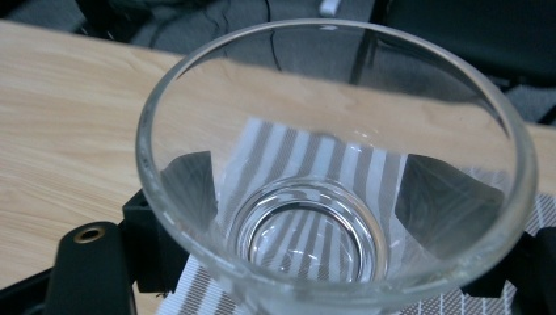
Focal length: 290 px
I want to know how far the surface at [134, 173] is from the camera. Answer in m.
around 0.245 m
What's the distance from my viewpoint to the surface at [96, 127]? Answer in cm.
around 27.2 cm
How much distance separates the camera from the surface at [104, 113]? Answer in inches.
around 11.1 in
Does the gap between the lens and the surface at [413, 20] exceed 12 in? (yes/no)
yes
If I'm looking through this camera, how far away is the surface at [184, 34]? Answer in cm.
around 139.2 cm
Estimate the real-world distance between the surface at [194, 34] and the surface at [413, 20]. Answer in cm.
around 110.6 cm
